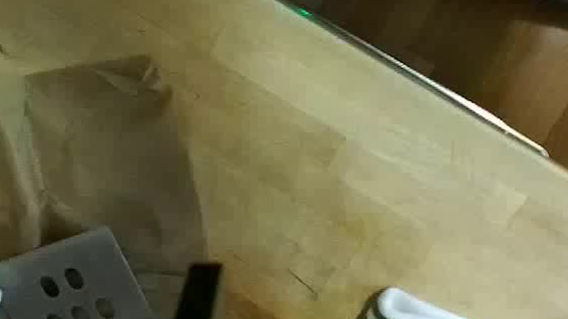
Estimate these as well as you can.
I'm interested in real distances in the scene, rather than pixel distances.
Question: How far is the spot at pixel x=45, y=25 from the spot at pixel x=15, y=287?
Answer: 15.6 centimeters

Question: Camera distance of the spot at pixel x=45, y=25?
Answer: 43.0 centimeters

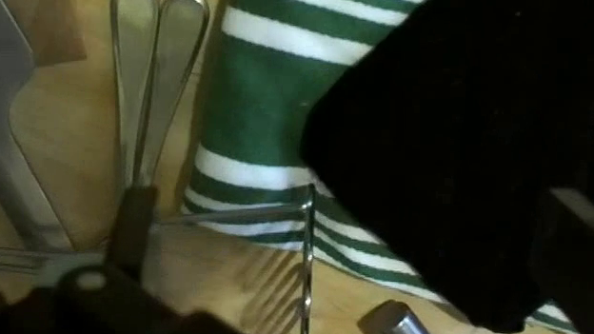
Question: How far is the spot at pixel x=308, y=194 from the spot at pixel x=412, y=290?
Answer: 7.7 centimeters

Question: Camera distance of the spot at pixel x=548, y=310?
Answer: 38.1 centimeters

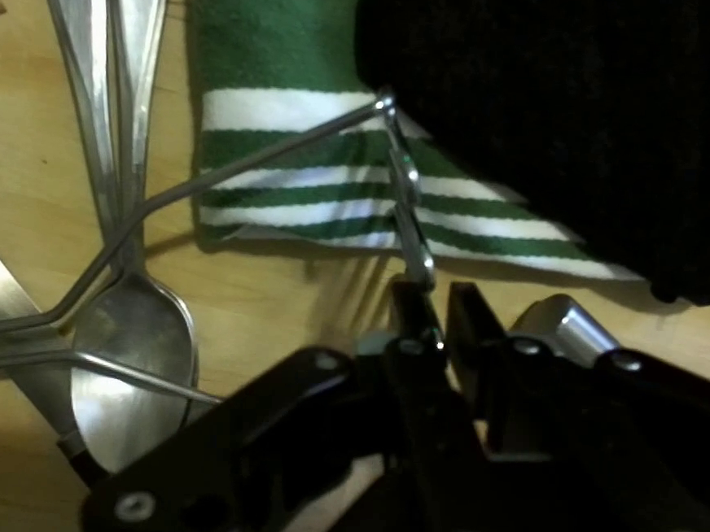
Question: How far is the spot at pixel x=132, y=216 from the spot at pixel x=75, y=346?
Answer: 4.9 centimeters

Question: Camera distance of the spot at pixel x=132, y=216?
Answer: 20.1 centimeters

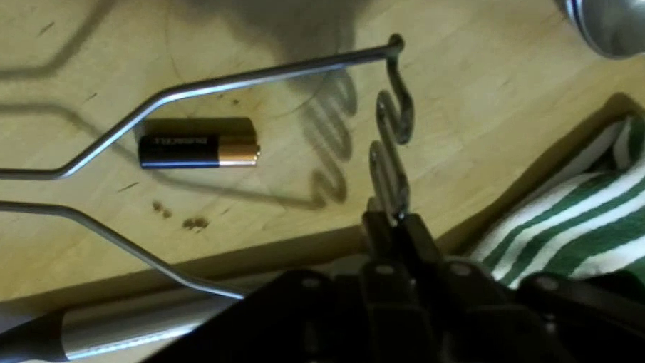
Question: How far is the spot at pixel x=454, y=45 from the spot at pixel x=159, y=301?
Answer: 17.0 centimeters

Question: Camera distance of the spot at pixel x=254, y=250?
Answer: 24.4 centimeters

